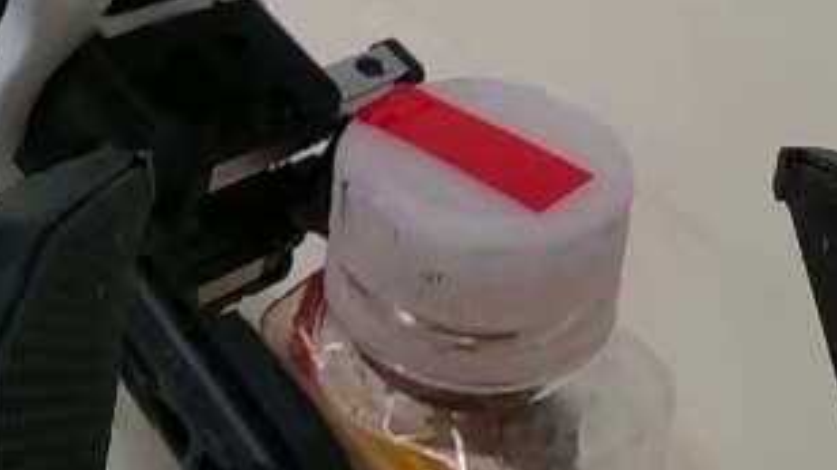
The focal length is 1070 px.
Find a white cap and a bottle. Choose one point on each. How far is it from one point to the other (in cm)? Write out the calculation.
White cap: pixel (460, 286), depth: about 12.7 cm
Bottle: pixel (455, 340), depth: about 13.1 cm
Offset in the image plane: about 0.7 cm
Depth offset = 13.1 - 12.7 = 0.4 cm
Total distance = sqrt(offset in the image plane^2 + depth offset^2) = sqrt(0.7^2 + 0.4^2) = 0.8 cm
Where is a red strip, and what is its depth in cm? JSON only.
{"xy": [466, 142], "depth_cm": 14.2}
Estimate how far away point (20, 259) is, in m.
0.074
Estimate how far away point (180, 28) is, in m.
0.187
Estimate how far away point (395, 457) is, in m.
0.138
